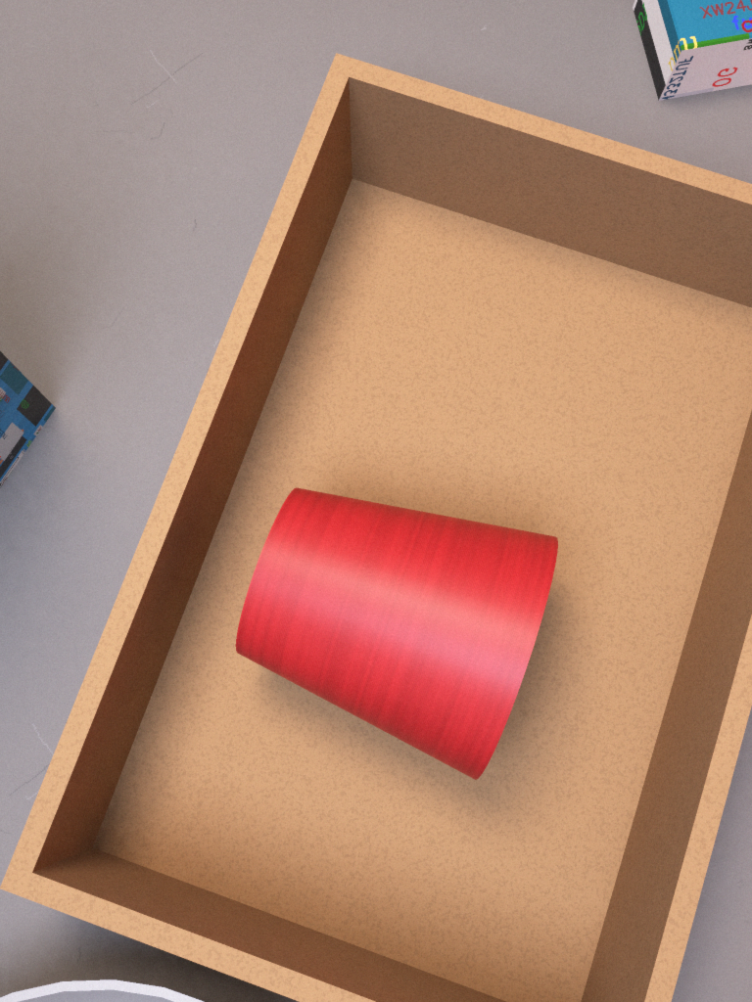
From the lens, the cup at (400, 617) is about 13.1 inches away.
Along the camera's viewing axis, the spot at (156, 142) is 18.1 inches out.
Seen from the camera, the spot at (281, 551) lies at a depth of 13.5 inches.
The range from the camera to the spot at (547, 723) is 16.0 inches.
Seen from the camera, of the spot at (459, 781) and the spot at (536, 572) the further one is the spot at (459, 781).
